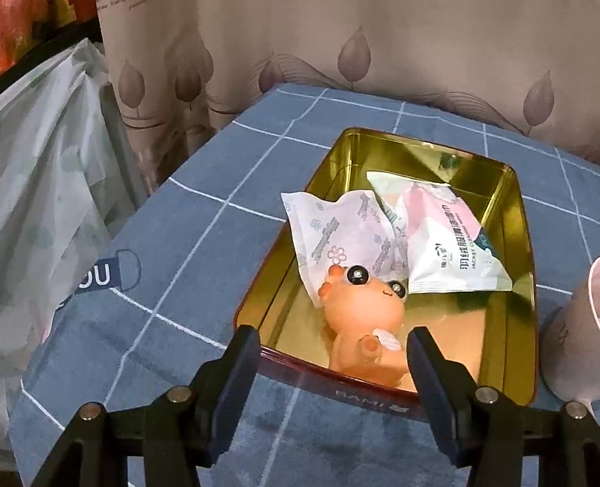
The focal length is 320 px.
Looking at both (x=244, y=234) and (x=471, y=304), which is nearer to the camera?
(x=471, y=304)

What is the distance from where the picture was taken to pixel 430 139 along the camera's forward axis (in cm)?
37.3

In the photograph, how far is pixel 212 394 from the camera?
0.253 feet

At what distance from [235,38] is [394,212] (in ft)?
1.297

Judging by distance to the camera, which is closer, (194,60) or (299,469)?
(299,469)

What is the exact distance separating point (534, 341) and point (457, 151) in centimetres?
19.9

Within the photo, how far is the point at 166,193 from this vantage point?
30.9cm

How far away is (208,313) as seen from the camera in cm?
23.2

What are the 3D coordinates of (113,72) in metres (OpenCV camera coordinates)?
(-0.330, -0.289, 0.428)

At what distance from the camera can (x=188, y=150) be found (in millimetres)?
687

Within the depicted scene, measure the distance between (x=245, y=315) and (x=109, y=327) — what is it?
0.436ft

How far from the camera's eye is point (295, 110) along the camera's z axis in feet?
1.399

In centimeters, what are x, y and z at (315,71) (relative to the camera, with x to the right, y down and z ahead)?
(1.9, -28.0, 47.0)

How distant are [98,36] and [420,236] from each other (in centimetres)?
74.7

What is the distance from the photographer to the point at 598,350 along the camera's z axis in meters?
0.116

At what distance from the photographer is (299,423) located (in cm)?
17.6

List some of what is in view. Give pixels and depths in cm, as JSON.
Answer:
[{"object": "orange squishy dinosaur toy", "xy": [364, 329], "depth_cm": 17.3}, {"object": "gold tin", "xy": [524, 251], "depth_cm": 19.8}]

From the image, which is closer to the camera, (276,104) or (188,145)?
(276,104)
